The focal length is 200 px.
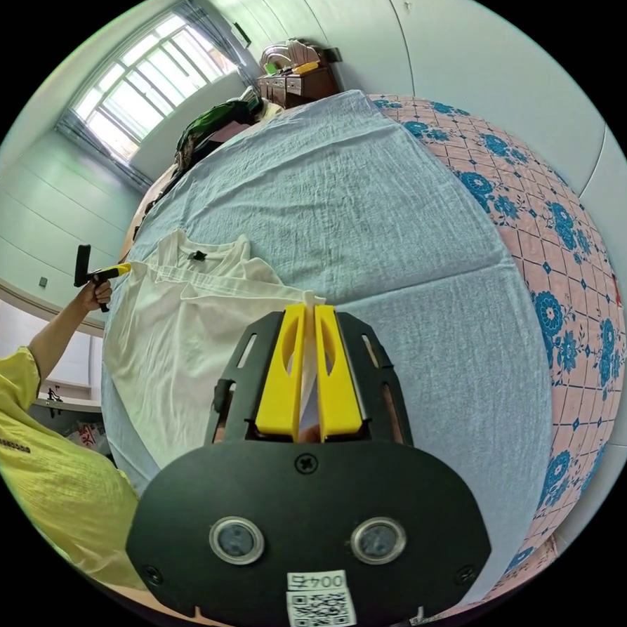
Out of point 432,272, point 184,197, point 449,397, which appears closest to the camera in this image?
point 449,397

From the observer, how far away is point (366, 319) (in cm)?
20.3

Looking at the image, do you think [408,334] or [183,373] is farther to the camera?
[183,373]

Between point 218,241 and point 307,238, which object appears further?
point 218,241

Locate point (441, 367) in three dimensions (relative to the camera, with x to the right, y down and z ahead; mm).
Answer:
(125, 52, 165)

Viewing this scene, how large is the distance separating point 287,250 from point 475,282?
239 mm

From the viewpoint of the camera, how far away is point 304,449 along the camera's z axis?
4.8 centimetres

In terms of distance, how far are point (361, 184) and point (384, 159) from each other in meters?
0.076

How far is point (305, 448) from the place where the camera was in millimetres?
48

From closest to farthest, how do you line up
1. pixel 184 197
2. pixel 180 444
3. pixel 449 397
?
1. pixel 449 397
2. pixel 180 444
3. pixel 184 197

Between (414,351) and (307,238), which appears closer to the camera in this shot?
(414,351)

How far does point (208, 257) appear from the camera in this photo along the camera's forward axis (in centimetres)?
31.8

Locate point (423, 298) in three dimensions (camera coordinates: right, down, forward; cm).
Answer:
(11.5, -1.5, 18.8)

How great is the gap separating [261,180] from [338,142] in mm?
175

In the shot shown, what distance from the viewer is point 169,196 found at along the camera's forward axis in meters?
0.530

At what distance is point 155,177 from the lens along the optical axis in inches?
86.33

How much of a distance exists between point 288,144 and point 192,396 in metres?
0.547

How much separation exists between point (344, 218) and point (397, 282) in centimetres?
11.7

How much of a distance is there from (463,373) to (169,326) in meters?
0.459

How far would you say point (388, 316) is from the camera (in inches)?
7.72

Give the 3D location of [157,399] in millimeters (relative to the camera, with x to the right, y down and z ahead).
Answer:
(-302, 168, 287)

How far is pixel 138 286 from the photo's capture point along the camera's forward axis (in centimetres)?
42.6

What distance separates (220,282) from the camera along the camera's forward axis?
277 mm
